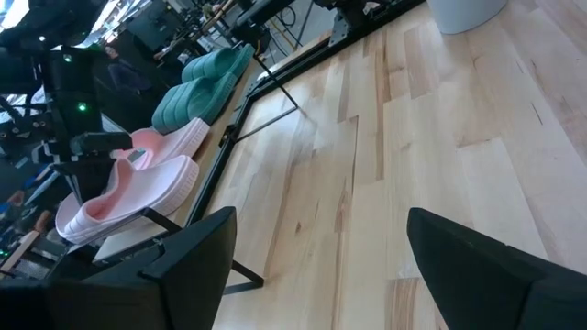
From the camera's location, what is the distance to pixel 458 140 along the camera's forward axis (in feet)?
1.116

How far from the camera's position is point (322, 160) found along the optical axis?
480 millimetres

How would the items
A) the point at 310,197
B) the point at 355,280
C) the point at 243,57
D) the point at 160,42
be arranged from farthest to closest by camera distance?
the point at 160,42 > the point at 243,57 > the point at 310,197 > the point at 355,280

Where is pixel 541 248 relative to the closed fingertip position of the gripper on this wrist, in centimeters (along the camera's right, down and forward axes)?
(18.1, 4.4, 11.9)

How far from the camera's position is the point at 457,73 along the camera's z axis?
1.343 feet

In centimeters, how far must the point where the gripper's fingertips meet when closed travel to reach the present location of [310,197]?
33.3

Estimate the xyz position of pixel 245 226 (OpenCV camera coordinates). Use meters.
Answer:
(-0.086, 0.099, 0.499)

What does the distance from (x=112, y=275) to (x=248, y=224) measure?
0.449 meters

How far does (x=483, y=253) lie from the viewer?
7.0 cm

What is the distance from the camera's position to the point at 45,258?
2442 millimetres

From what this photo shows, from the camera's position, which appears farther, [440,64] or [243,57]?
[243,57]

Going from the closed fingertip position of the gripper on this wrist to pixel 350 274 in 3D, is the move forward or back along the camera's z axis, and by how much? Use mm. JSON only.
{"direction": "forward", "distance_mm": 209}

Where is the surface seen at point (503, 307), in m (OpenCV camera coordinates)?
(0.045, 0.031, 0.064)

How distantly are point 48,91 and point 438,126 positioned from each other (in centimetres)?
49.2

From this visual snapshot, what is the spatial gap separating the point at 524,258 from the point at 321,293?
286 millimetres

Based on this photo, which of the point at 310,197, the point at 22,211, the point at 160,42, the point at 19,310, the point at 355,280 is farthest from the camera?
the point at 160,42

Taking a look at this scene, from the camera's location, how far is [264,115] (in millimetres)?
751

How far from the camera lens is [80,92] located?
383 mm

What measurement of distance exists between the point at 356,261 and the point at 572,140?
0.230m

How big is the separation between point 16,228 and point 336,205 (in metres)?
3.125

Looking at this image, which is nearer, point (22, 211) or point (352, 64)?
point (352, 64)

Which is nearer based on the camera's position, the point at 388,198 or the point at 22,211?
the point at 388,198

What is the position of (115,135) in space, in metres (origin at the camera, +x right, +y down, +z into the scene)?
(-0.217, -0.039, 0.354)

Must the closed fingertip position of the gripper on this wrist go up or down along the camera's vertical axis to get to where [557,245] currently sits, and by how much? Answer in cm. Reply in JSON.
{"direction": "down", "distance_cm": 4.0}

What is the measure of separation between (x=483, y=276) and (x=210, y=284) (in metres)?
0.070

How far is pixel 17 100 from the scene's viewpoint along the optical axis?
0.355 meters

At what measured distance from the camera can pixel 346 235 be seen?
356mm
